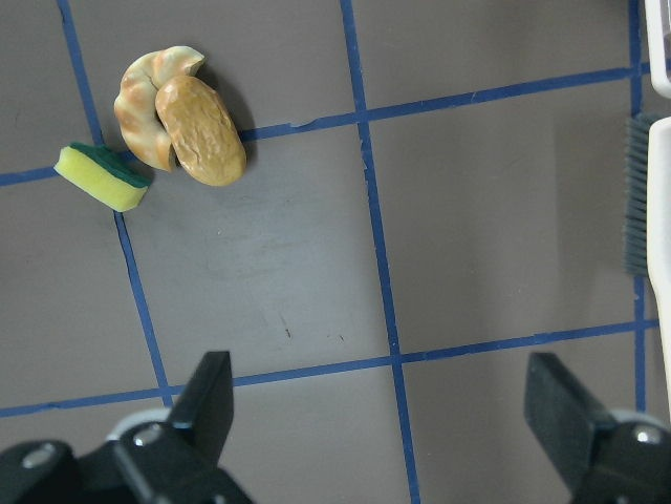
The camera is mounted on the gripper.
For the surface at (290, 424) and the sponge @ (104, 175), how much farther from the camera is the first? -> Subtracting the depth of the sponge @ (104, 175) from that of the surface at (290, 424) gives 82 mm.
Estimate the distance from the camera to the croissant @ (142, 100). -> The croissant @ (142, 100) appears at a camera distance of 400 mm.
So is the surface at (34, 84) further from the camera than 900 mm, would you say? Reply YES or NO. -> NO
At what distance from the camera does the surface at (107, 122) appear? -> The z-distance from the camera to the surface at (107, 122) is 432 mm.
Tell me how far into the scene the surface at (598, 253) sits, measured from the camera. -> From the lens, the surface at (598, 253) is about 448 mm away.
